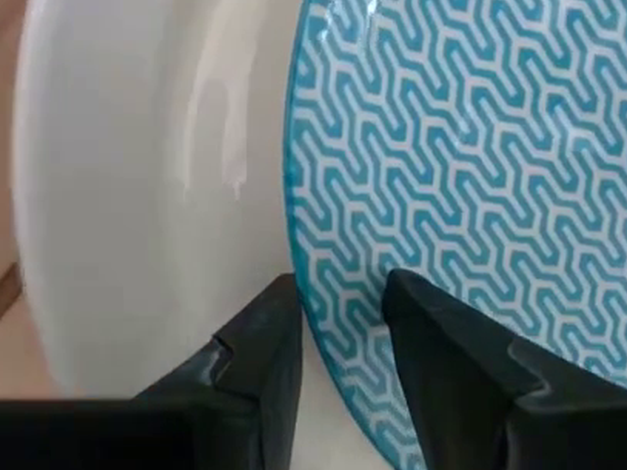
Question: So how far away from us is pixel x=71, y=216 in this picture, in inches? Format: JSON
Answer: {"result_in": 3.6}

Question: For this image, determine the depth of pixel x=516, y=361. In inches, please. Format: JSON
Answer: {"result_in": 2.7}

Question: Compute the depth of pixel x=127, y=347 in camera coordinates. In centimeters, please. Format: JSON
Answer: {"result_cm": 10.3}

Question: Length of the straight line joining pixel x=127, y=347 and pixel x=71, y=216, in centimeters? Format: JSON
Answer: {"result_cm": 2.9}

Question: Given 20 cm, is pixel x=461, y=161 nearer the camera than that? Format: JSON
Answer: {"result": true}

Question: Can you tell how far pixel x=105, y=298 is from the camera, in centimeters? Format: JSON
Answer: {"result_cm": 9.9}

